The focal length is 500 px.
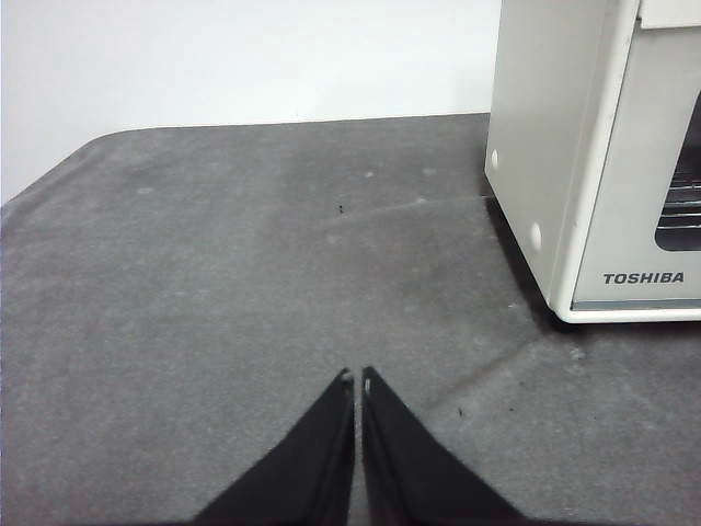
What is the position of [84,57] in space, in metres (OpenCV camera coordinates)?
(-0.358, -0.269, 0.652)

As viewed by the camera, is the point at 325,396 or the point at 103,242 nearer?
the point at 325,396

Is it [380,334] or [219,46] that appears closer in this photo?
[380,334]

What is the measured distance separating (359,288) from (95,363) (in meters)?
0.177

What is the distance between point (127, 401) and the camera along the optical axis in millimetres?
281

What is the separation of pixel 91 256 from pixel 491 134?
13.95 inches

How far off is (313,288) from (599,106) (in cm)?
22.0

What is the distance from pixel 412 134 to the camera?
25.44 inches

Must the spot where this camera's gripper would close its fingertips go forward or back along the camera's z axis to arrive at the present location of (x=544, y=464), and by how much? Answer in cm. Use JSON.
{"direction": "forward", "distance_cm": 11.2}

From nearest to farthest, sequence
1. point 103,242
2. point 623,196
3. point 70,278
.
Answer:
1. point 623,196
2. point 70,278
3. point 103,242

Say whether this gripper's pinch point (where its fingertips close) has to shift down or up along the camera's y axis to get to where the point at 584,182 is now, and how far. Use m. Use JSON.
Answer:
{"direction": "up", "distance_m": 0.069}

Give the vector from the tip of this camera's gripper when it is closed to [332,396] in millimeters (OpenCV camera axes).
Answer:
(-6, -2, -20)

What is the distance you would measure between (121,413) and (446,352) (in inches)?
7.38

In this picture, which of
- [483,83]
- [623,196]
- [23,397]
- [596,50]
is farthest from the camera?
[483,83]

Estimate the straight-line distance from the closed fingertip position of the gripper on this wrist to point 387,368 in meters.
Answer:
0.173

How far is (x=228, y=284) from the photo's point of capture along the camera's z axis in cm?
37.5

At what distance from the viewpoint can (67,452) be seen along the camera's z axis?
0.254 metres

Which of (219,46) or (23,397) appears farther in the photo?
(219,46)

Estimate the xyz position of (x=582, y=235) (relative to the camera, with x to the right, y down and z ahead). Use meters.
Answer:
(0.114, -0.015, 0.254)

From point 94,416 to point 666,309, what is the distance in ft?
1.054

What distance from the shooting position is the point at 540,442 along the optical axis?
0.245 meters

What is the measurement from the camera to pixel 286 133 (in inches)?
26.77

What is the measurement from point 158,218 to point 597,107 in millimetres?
393

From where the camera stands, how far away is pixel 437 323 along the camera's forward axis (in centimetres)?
32.5

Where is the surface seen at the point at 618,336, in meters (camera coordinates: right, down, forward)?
(0.159, 0.045, 0.306)

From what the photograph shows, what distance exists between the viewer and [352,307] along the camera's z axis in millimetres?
344

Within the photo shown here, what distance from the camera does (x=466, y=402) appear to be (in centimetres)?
26.9
